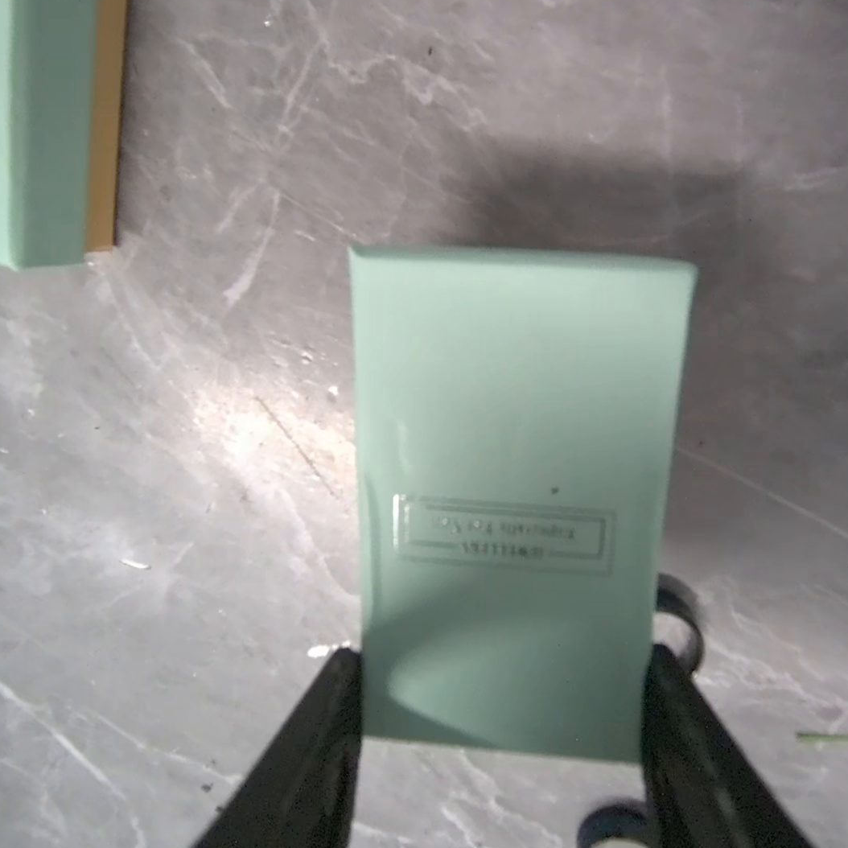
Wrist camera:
**Lateral shift needed to align the end effector with the mint-green lift-off lid box at [516, 352]?**
0.4 cm to the right

**gripper-frame offset to the small framed label at [446, 530]?**
0.6 cm to the left, 2.9 cm up, 0.3 cm forward

**Along the approach direction, how far must the gripper still advance to reach the mint-green lift-off lid box at [516, 352]?**
1.0 cm

**Please tell me if, in the camera image, the end effector must shift up or down to be aimed at the mint-green lift-off lid box at [516, 352].**
up

